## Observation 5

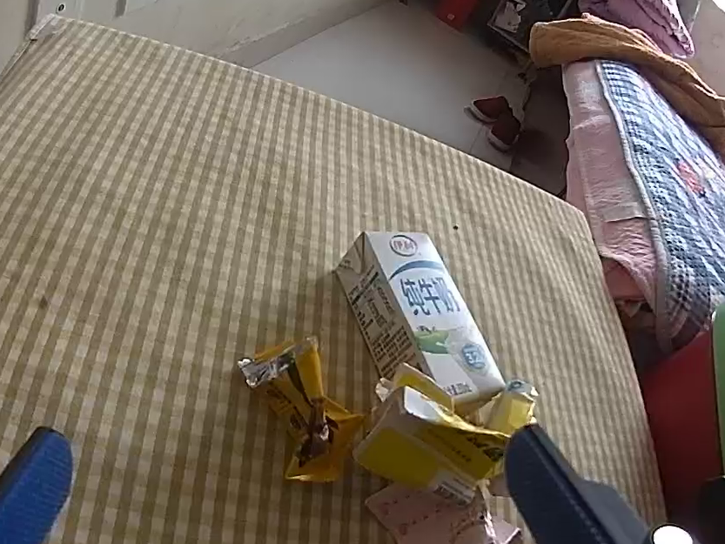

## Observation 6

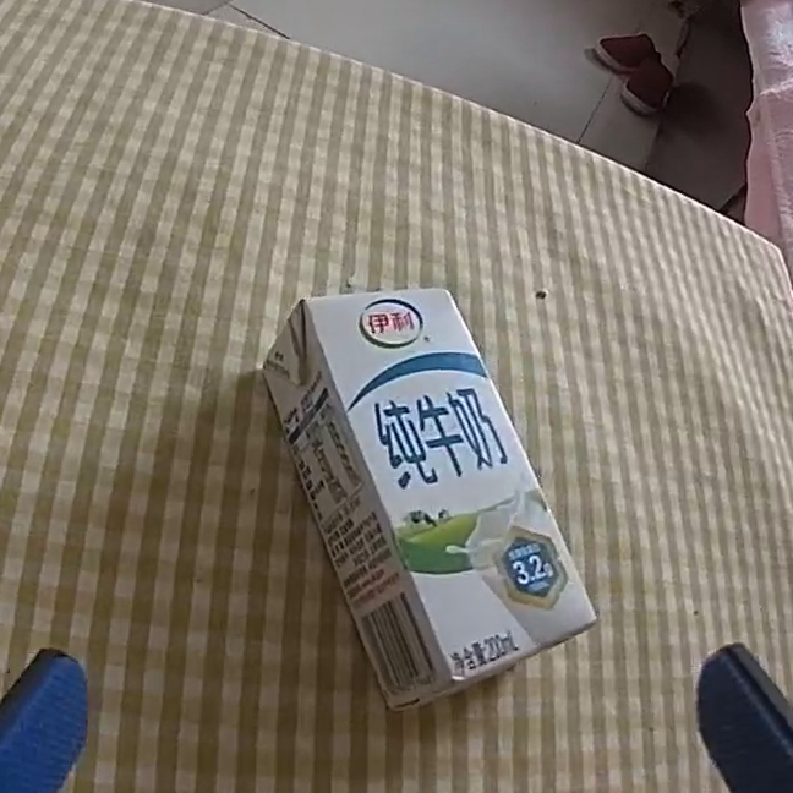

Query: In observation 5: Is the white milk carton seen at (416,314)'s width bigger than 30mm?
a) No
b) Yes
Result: b
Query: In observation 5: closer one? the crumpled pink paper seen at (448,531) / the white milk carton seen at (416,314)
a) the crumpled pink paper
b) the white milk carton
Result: a
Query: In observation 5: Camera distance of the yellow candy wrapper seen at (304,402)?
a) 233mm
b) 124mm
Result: a
